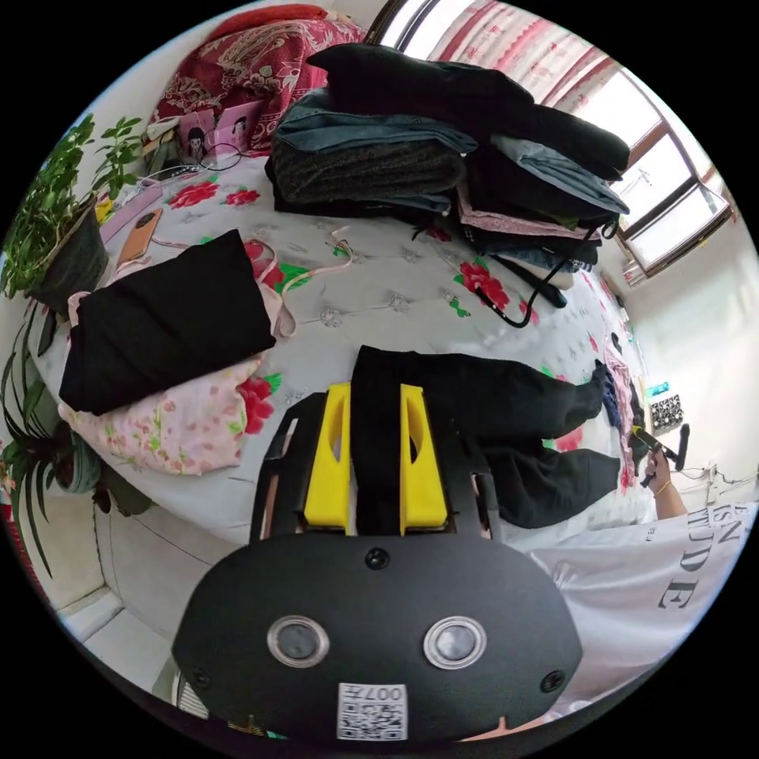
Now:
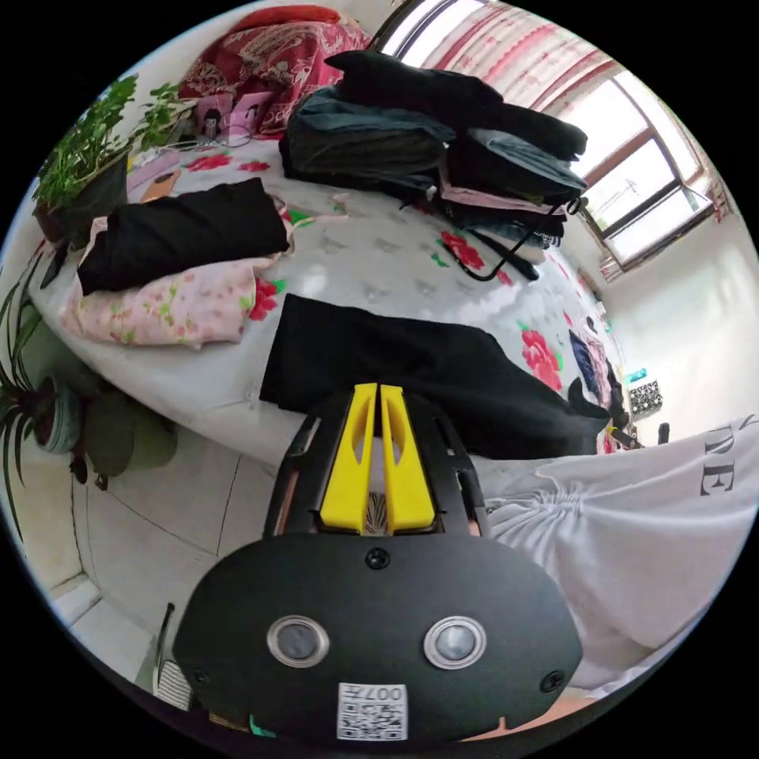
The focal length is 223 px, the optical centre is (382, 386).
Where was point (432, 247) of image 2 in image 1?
[450, 291]
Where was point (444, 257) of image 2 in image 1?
[465, 301]
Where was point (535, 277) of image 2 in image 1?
[563, 303]
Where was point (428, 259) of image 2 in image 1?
[447, 309]
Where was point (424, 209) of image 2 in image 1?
[440, 234]
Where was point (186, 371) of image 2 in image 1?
[194, 492]
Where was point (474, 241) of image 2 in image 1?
[498, 269]
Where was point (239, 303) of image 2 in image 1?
[230, 429]
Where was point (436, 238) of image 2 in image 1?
[455, 274]
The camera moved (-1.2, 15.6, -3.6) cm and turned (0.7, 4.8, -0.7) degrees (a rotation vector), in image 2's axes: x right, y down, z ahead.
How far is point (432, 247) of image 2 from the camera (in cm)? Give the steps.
Same point in image 1: (450, 291)
Lens distortion: too large to triangulate
Estimated depth: about 51.3 cm
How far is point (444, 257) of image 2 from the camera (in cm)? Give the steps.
Same point in image 1: (465, 301)
Lens distortion: too large to triangulate
Estimated depth: about 52.1 cm
